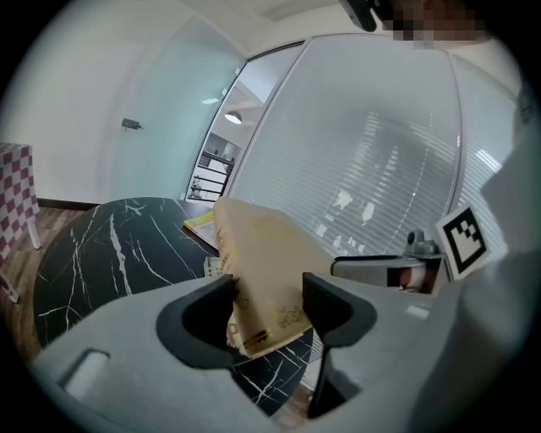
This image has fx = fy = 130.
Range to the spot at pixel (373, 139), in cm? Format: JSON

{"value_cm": 39}

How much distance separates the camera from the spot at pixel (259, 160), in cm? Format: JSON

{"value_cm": 72}

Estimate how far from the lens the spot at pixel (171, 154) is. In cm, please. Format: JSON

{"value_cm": 107}

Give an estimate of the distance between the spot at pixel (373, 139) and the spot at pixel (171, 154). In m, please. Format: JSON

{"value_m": 1.64}

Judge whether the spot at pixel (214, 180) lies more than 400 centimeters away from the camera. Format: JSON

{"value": false}

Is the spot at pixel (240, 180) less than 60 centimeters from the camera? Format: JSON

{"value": false}

